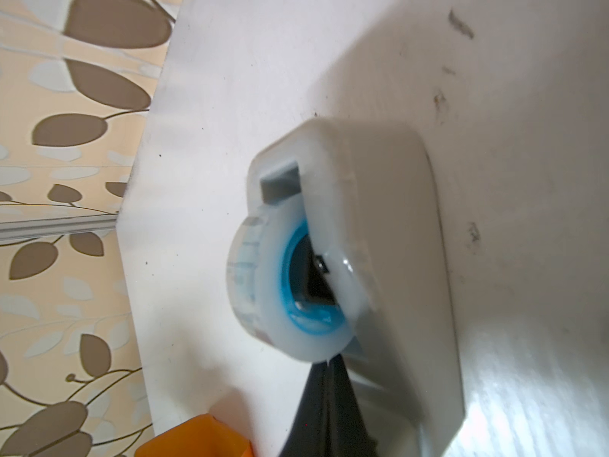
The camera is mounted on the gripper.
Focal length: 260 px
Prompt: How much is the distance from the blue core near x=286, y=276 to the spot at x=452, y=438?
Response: 8.5 cm

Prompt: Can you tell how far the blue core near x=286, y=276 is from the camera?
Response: 7.4 cm

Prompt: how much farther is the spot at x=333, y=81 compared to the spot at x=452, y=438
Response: 3.4 cm

